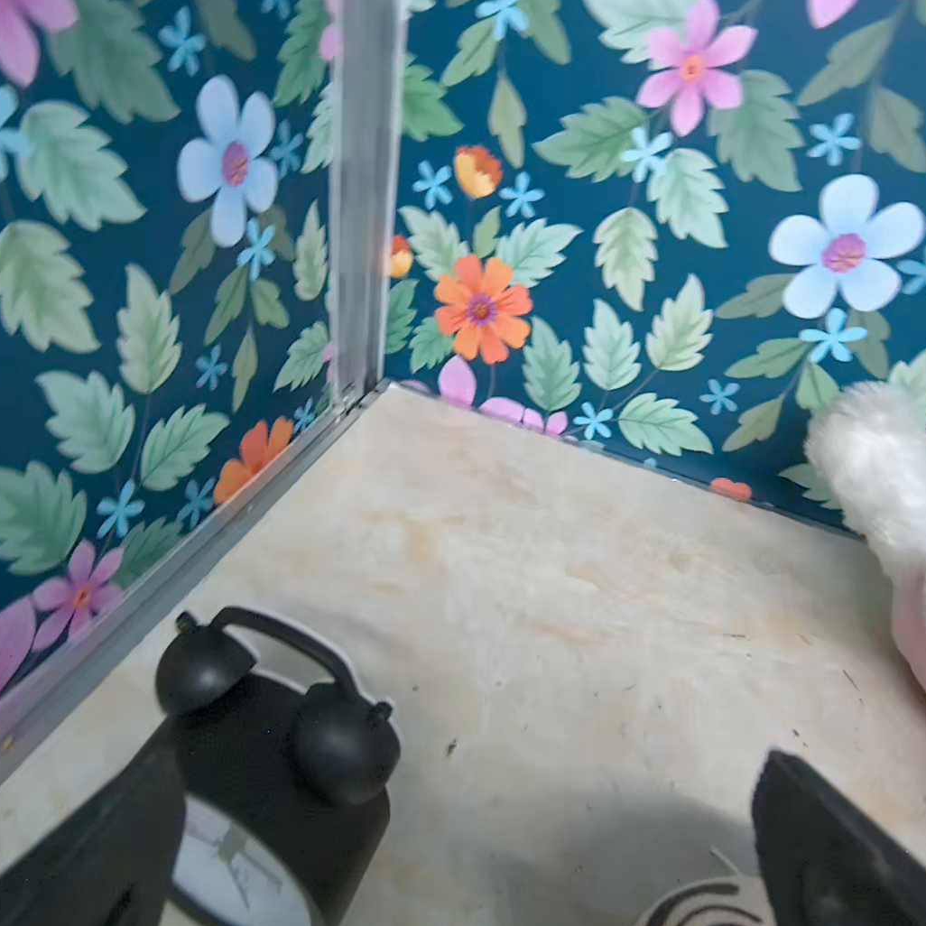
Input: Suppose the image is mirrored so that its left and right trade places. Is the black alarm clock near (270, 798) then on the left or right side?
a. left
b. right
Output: b
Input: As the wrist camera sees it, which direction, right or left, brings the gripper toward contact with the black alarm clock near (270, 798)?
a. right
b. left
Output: b
